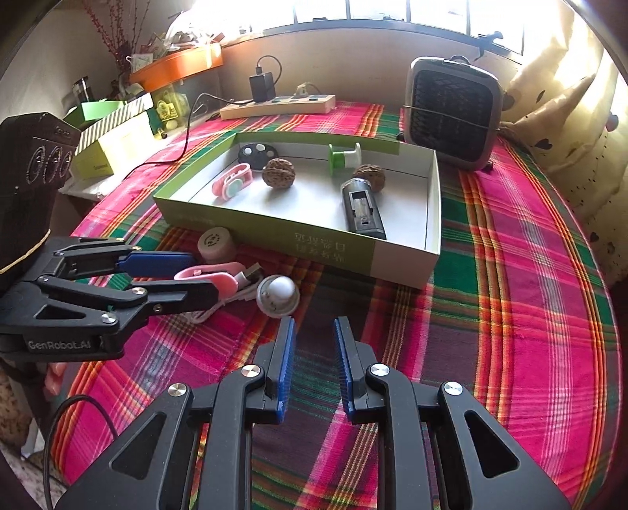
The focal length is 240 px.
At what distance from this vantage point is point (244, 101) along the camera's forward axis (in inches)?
18.89

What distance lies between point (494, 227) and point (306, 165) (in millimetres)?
207

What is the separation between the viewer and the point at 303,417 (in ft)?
0.340

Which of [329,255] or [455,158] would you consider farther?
[455,158]

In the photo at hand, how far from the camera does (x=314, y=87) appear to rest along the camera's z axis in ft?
1.498

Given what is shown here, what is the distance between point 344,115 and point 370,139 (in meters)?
0.226

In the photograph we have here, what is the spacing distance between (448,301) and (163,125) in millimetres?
790

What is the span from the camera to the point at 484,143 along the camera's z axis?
0.201 meters

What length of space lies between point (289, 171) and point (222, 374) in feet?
0.589

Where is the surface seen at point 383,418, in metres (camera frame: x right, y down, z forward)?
(0.021, 0.049, 0.059)

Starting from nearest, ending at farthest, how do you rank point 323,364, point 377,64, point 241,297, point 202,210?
1. point 323,364
2. point 241,297
3. point 202,210
4. point 377,64

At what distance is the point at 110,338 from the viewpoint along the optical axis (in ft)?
0.208

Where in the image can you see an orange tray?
(176, 66)

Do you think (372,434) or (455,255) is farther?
(455,255)

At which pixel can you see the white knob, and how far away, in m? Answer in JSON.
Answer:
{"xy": [279, 294], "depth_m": 0.127}

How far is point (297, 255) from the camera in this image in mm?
169

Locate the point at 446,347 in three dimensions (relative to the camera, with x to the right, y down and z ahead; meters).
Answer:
(0.078, 0.054, 0.120)

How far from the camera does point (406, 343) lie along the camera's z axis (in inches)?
4.94

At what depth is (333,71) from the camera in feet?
1.532
